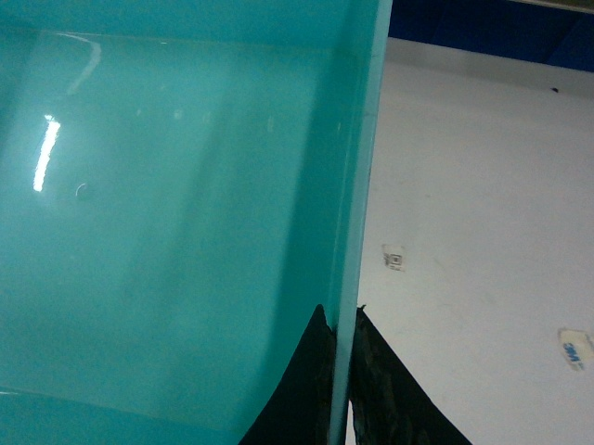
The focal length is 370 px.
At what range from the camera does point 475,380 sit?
0.26 m

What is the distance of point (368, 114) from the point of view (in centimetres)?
10.2

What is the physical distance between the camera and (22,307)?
19.9 cm

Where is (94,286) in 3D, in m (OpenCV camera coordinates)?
(-0.114, 0.030, 0.200)

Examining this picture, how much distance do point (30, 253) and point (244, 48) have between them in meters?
0.17

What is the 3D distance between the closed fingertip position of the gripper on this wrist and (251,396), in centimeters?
10.5

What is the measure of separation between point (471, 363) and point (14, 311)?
0.945 feet

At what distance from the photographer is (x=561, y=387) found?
25.9 cm

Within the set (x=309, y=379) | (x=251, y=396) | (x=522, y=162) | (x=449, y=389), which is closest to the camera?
(x=309, y=379)

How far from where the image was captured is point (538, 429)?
0.809 feet

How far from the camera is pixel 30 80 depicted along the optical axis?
231 mm

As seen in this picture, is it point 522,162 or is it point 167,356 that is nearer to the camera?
point 167,356

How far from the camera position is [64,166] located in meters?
0.22

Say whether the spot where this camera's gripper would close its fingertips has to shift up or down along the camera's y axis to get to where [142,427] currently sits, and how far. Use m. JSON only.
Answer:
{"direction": "down", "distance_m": 0.074}

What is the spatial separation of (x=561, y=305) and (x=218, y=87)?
0.29 metres

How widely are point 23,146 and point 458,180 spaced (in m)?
0.32

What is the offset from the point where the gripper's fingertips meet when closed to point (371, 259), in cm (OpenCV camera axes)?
(4.2, -0.1, 18.2)

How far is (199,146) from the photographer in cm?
21.4

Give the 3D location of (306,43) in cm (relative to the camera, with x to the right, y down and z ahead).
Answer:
(0.1, -11.0, 21.8)

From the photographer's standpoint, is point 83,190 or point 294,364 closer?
point 294,364

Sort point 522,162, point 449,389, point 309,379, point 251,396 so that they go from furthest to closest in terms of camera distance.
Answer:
point 522,162 > point 449,389 > point 251,396 > point 309,379

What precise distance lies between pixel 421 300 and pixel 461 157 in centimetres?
13.9

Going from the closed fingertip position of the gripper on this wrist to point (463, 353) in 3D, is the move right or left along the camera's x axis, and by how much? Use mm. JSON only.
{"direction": "right", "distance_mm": 105}

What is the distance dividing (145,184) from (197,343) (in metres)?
0.09

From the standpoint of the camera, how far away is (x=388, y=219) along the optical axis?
0.30 meters

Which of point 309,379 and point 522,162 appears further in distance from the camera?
point 522,162

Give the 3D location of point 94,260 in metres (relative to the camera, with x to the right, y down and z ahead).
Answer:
(-0.116, 0.017, 0.203)
